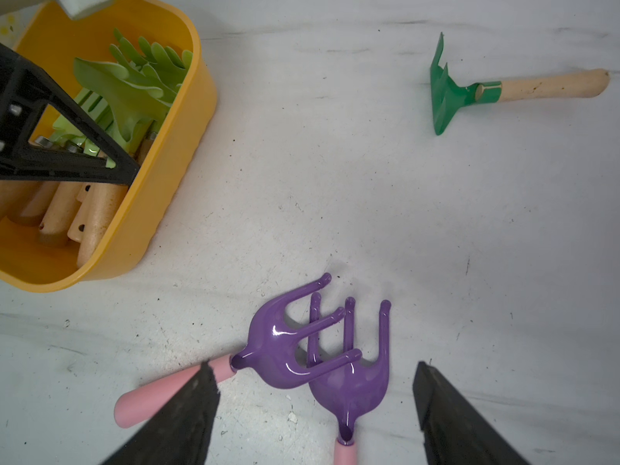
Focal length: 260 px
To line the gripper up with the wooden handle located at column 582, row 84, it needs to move 234 mm right.
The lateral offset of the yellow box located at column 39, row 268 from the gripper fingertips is 227 mm left.
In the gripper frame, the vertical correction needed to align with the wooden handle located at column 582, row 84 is 94 mm up.
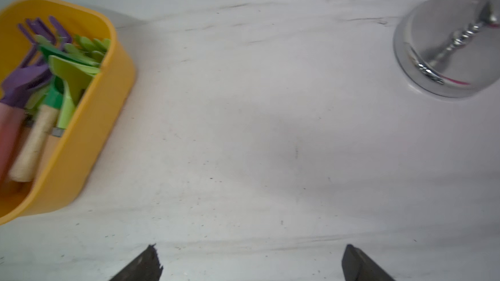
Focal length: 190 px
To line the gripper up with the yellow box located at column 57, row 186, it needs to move 211 mm left.
